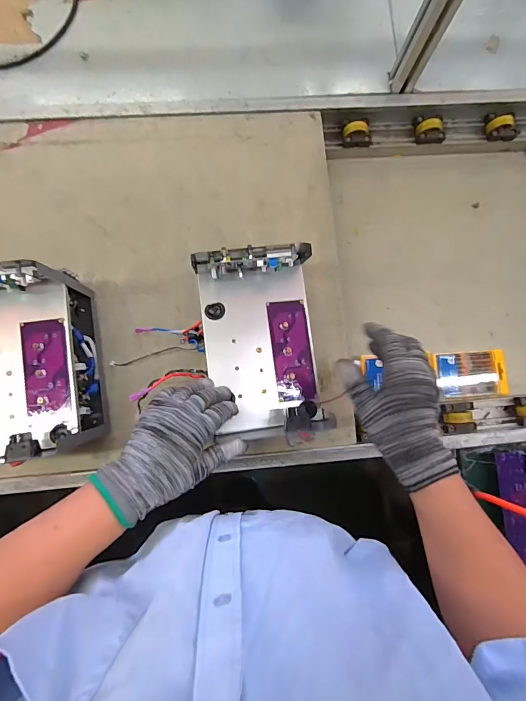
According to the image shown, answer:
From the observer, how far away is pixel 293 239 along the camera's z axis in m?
0.69

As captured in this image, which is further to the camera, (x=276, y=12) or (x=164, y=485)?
(x=276, y=12)

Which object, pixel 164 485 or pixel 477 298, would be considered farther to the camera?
pixel 477 298

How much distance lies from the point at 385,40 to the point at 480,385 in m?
0.68

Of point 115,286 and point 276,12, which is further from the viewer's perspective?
point 276,12

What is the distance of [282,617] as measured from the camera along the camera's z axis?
0.26 m

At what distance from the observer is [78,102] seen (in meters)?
0.69

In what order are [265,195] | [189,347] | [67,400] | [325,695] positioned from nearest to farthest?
[325,695] < [67,400] < [189,347] < [265,195]

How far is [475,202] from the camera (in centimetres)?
79.3

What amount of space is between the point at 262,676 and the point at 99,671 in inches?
3.55

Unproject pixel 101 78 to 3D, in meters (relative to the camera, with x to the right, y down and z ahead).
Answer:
(-0.294, -0.495, 0.702)

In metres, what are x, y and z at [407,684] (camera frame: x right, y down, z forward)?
(0.082, 0.189, 0.221)

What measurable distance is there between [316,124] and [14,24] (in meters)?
0.58

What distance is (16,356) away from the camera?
0.51m

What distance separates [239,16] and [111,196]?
0.43 m

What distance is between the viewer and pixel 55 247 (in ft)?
2.12

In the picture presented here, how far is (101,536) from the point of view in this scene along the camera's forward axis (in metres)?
0.36

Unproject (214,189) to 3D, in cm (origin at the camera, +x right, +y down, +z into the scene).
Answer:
(-8.7, -28.5, 68.4)

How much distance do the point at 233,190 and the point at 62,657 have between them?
25.84 inches

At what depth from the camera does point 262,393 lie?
20.30 inches

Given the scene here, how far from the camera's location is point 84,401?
0.58 metres

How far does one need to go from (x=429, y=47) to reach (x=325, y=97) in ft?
0.59

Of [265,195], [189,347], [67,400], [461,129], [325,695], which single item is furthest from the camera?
[461,129]
